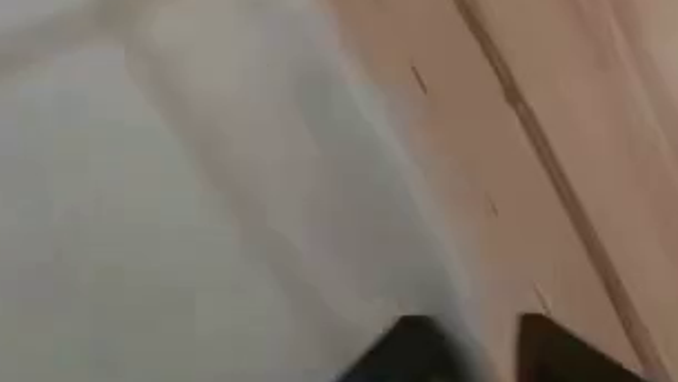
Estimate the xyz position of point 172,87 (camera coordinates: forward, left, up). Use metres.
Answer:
(0.136, 0.030, 0.018)

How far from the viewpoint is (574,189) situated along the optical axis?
0.178 meters

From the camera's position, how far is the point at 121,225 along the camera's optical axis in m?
0.129

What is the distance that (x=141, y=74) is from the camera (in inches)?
5.27

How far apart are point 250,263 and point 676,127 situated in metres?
0.129

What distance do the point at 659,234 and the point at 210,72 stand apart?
12.5cm

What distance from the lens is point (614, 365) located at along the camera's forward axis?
0.275 feet

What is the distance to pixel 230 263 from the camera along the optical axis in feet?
0.445

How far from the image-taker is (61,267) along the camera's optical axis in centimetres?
12.4

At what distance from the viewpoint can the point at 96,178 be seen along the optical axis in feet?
0.421

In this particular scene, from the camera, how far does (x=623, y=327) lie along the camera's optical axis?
17.9 centimetres

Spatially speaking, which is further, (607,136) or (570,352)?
(607,136)

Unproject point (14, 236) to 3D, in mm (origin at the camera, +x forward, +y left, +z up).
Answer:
(122, 52, -8)

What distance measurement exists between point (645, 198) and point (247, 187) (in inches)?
4.37

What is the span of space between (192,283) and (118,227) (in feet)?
0.052

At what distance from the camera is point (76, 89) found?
0.129 m

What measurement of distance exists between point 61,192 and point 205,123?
1.10 inches

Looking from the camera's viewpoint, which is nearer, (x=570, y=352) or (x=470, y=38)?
(x=570, y=352)

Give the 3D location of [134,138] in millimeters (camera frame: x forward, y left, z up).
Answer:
(132, 35, 9)
